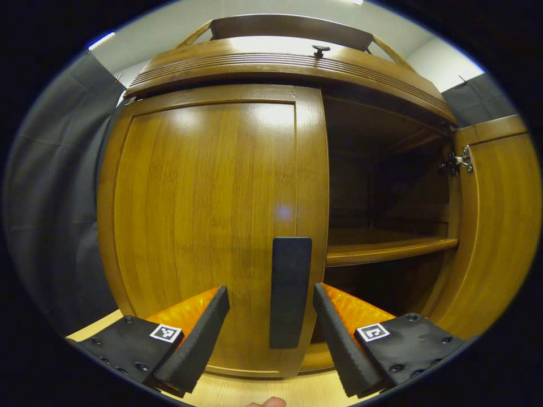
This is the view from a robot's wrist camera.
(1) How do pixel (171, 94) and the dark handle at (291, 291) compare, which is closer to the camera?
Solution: the dark handle at (291, 291)
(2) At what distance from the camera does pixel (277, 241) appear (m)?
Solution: 0.145 m
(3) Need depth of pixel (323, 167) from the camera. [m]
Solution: 0.170 m
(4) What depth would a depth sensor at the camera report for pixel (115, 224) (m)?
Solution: 0.155 m
